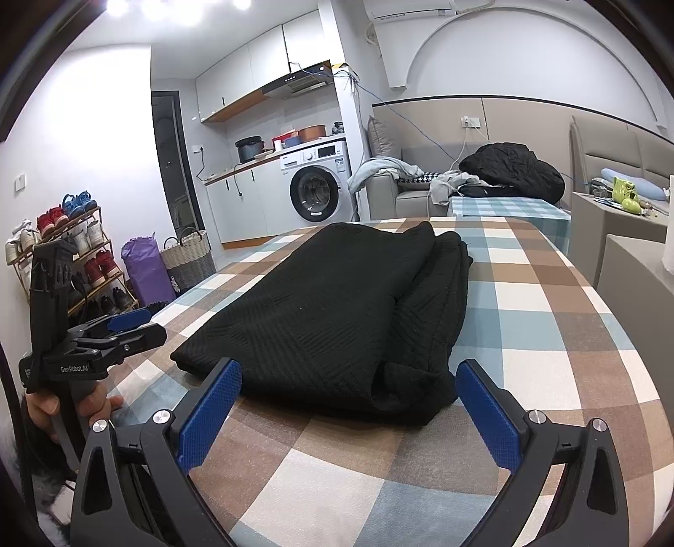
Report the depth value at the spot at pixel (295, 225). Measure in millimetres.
I'd say 2571 millimetres.
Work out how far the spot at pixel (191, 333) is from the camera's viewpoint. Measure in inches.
Roughly 12 inches.
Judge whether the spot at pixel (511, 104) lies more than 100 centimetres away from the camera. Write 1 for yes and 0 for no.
1
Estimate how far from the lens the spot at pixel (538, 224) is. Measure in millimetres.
I'd say 904 millimetres.
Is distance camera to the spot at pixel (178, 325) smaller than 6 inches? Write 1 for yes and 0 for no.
0
